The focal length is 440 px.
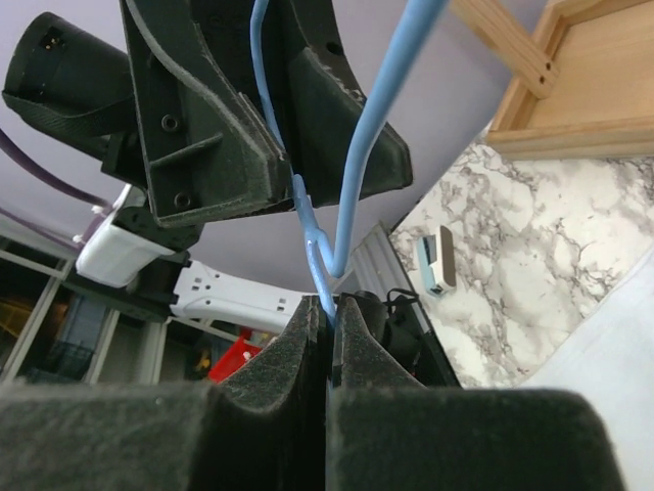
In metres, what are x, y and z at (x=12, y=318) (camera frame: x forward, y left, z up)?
(2.195, 1.514, -0.354)

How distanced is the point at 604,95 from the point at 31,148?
0.757 metres

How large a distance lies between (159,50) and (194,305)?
0.408 metres

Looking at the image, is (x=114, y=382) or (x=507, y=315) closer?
(x=507, y=315)

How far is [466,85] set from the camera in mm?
709

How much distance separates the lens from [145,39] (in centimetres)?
15.4

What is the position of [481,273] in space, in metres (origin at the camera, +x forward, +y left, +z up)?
(0.582, -0.207, -0.038)

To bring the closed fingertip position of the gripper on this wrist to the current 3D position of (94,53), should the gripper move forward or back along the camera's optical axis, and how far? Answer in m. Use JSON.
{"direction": "forward", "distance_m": 0.086}

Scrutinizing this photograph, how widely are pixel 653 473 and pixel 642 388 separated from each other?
0.223ft

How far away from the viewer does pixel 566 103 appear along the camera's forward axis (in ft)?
1.884

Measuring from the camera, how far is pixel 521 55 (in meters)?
0.578

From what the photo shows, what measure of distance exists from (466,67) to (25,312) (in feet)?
7.853

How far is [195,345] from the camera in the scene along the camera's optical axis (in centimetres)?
315.7

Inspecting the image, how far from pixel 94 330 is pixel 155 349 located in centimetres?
33.3

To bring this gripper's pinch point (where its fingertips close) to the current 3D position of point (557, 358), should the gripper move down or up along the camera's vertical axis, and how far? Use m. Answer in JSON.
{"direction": "down", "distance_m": 0.097}

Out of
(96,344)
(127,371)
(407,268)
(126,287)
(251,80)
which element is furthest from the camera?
(127,371)

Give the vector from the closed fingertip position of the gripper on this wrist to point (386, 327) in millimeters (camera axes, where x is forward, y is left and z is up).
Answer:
(429, -76, -88)

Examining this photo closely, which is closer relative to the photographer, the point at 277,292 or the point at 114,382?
the point at 277,292

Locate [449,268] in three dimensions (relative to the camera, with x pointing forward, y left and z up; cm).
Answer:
(61.8, -17.3, -3.3)

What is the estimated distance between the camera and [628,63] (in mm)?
518

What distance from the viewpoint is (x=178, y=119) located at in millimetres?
172

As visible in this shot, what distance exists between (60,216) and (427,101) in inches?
23.95

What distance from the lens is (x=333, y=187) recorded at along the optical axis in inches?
6.61

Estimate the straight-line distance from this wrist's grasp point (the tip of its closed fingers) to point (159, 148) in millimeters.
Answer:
88

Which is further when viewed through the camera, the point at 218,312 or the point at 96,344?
the point at 96,344

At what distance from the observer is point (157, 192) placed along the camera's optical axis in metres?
0.169

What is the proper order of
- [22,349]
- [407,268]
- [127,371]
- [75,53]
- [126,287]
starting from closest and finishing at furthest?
1. [75,53]
2. [126,287]
3. [407,268]
4. [22,349]
5. [127,371]
